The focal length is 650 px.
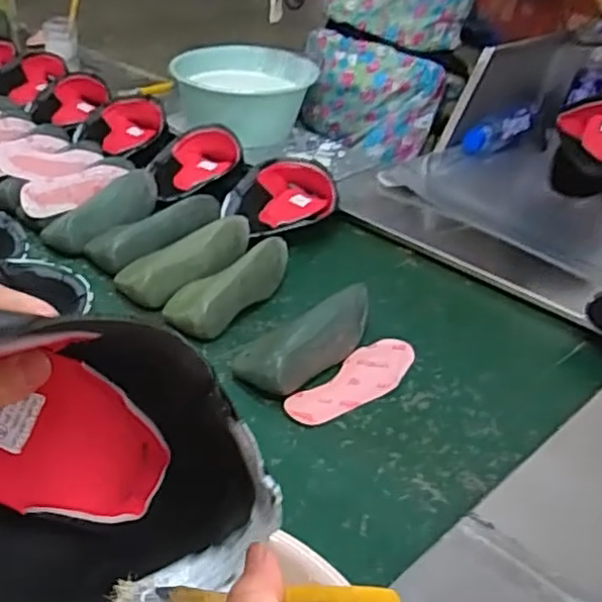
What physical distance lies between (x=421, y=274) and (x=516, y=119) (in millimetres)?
610

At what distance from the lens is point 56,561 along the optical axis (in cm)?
28.7

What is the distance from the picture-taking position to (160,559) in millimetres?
335

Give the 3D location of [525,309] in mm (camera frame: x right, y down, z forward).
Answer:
(348, 32, 1175)

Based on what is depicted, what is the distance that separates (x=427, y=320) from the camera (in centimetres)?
110.7

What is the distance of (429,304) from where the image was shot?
1150 mm

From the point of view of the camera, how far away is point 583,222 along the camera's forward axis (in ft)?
4.725

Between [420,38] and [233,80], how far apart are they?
0.412 metres

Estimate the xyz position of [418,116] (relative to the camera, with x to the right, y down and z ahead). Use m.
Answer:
(0.238, -0.386, 1.689)

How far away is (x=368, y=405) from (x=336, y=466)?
5.25 inches

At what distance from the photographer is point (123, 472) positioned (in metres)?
0.316

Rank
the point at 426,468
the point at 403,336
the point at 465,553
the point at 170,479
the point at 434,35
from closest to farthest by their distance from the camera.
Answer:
the point at 170,479 → the point at 465,553 → the point at 426,468 → the point at 403,336 → the point at 434,35

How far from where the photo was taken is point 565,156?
1.427m

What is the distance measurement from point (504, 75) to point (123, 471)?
5.473 feet

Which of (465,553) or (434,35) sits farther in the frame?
(434,35)

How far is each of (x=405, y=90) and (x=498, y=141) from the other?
0.234 metres

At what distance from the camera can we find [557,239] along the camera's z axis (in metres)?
1.416

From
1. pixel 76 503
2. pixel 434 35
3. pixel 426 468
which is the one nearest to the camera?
pixel 76 503

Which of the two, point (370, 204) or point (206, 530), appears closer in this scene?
point (206, 530)

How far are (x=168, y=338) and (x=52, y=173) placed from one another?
1.037 meters

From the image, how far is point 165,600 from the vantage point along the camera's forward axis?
0.285 m

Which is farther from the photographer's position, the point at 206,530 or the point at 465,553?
the point at 465,553

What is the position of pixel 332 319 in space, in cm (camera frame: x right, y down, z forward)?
(3.6, 3.4, 93.2)
